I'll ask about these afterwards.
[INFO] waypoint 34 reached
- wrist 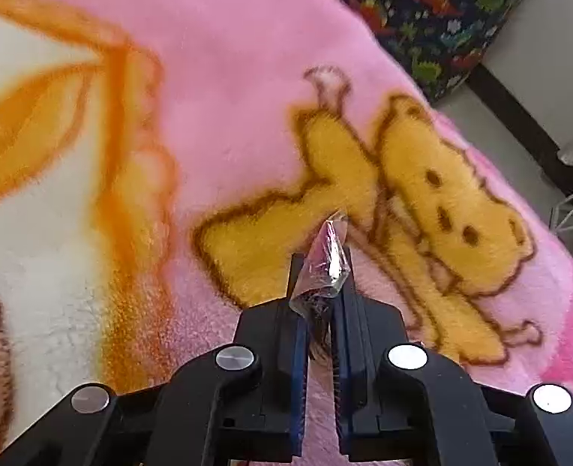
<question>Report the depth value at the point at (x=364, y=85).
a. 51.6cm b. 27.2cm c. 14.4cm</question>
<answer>b</answer>
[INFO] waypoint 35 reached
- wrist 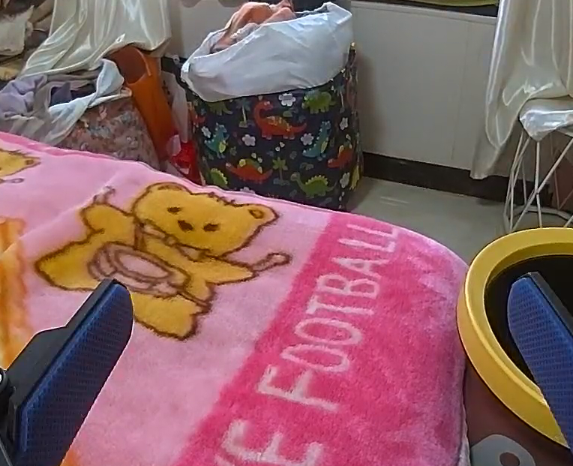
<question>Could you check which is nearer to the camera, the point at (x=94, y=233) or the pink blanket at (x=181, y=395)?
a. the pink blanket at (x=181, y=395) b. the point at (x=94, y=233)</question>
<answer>a</answer>
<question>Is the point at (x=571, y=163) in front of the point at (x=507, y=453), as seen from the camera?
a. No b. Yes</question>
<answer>a</answer>
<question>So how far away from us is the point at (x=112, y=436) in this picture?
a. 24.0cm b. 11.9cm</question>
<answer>a</answer>
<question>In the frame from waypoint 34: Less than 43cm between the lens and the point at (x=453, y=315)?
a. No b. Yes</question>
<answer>b</answer>
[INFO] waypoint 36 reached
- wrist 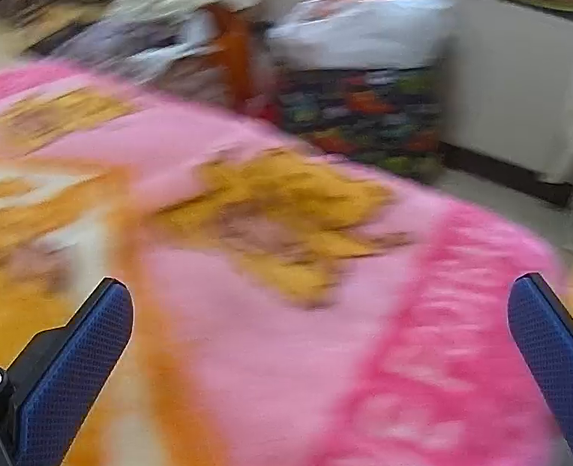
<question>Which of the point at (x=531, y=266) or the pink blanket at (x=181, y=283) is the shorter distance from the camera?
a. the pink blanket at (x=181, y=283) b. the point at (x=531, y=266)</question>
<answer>a</answer>
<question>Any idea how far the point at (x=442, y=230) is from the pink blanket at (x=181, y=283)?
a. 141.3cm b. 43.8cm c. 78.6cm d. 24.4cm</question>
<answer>d</answer>
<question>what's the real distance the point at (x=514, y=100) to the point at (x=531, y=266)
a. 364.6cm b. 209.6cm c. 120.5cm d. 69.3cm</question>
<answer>c</answer>
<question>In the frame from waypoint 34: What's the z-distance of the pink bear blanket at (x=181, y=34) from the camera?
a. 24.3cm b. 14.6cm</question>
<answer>a</answer>
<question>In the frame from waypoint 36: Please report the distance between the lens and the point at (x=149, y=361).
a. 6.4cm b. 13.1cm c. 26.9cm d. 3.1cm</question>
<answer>c</answer>
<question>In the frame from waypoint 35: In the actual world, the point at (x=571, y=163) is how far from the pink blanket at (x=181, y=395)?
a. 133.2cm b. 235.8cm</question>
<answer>a</answer>
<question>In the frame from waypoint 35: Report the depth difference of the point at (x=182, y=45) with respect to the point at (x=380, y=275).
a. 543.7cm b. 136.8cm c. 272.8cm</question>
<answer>b</answer>
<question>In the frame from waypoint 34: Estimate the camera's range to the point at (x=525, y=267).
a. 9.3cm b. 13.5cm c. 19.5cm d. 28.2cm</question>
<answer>d</answer>
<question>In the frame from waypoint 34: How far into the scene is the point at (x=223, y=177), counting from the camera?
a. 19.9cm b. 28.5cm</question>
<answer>a</answer>
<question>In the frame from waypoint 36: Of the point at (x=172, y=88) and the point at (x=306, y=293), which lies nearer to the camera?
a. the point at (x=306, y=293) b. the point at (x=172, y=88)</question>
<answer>a</answer>
